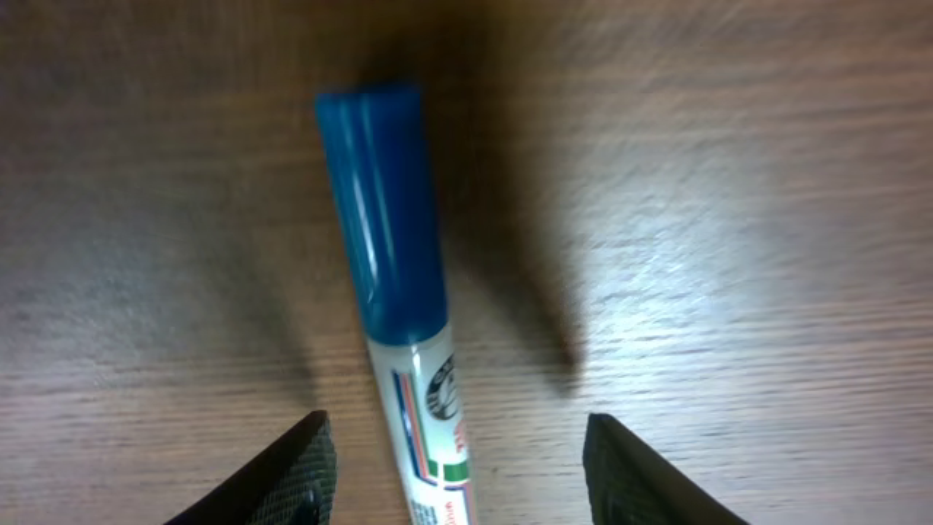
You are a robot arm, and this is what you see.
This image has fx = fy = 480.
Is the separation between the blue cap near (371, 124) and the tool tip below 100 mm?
yep

